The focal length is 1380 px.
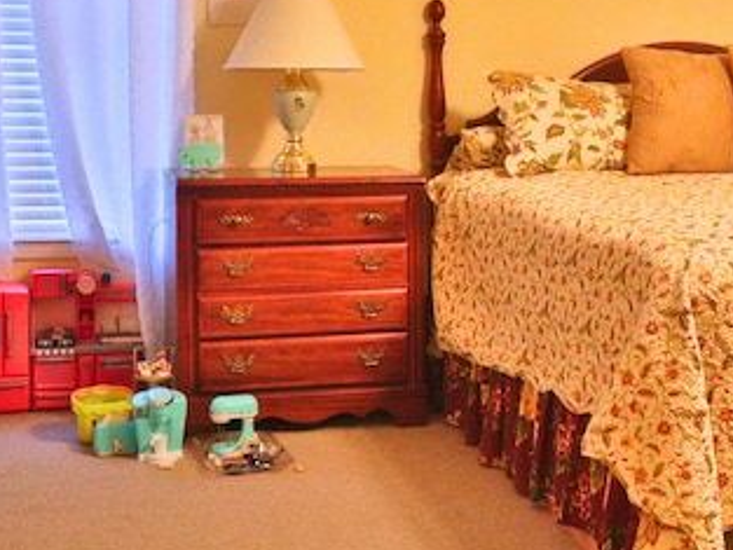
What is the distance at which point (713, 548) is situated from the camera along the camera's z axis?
2.40 metres

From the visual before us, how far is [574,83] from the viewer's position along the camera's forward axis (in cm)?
421

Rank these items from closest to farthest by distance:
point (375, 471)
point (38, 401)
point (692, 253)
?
point (692, 253)
point (375, 471)
point (38, 401)

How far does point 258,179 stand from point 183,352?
0.53 meters

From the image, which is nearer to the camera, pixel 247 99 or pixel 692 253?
pixel 692 253

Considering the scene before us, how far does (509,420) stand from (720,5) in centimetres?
192

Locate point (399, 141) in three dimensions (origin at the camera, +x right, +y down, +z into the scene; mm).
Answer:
(106, -433, 4489)

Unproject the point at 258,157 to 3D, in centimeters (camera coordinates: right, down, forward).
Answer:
(-34, -37, 441)

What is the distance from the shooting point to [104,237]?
4.27m

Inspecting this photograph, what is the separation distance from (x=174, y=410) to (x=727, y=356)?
5.68ft

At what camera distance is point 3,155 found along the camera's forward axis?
4.21 meters

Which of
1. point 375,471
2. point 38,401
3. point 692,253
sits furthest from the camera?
point 38,401

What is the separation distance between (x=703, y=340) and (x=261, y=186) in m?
1.74

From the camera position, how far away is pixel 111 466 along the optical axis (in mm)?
3719

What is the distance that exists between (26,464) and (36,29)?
50.9 inches

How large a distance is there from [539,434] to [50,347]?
1.69 m

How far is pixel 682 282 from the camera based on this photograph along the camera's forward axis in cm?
247

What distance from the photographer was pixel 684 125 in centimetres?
400

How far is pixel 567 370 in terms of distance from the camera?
3.04 metres

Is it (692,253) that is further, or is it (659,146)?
(659,146)

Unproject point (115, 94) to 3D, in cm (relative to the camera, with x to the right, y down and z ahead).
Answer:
(-75, -54, 423)

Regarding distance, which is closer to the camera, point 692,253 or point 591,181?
point 692,253

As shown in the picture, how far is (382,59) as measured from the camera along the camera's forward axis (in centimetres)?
444
